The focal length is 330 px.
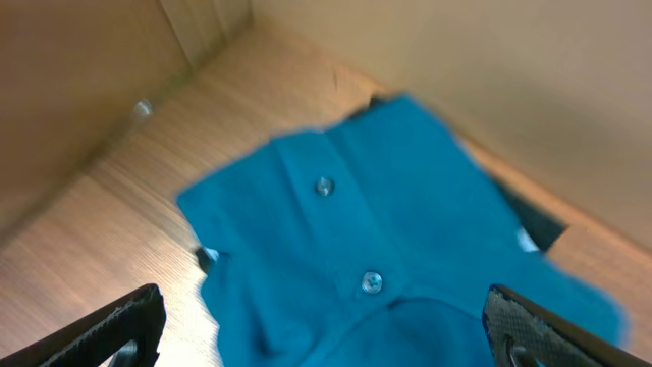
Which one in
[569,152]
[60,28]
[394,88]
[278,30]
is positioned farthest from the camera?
[278,30]

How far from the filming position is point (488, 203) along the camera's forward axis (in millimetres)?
272

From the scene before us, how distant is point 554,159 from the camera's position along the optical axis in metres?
0.322

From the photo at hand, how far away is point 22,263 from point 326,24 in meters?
0.391

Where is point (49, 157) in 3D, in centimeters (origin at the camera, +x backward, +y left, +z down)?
(-31.9, 27.1, -2.6)

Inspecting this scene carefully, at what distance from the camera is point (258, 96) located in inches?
15.33

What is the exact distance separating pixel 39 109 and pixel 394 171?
1.042 feet

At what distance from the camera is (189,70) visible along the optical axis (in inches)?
15.70

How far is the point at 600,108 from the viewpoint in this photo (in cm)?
25.4

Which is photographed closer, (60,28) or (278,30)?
(60,28)

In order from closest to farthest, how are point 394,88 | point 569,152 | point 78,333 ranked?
point 78,333 < point 569,152 < point 394,88

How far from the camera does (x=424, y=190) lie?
28.2 centimetres

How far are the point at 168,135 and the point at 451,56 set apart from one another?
30.5cm

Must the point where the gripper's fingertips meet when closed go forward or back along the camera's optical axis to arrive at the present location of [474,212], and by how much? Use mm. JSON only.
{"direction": "forward", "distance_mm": 176}

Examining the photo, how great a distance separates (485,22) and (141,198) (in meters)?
0.356

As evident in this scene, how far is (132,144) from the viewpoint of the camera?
1.189 ft

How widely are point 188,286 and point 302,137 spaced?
6.99 inches

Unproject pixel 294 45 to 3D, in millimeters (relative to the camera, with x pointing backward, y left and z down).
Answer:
(-418, 40, -176)

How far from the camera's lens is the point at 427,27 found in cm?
29.2

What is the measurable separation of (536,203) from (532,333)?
33.7 centimetres

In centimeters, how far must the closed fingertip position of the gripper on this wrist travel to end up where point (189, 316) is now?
25.7

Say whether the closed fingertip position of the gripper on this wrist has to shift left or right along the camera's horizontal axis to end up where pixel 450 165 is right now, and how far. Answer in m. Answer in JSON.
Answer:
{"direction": "right", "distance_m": 0.107}

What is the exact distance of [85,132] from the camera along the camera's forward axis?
33.5 cm

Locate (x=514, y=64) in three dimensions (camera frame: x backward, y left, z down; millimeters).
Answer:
(-269, -154, -98)

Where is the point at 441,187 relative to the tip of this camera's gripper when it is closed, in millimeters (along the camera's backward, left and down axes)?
(-185, -98, -31)

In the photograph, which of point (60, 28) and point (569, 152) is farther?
point (569, 152)
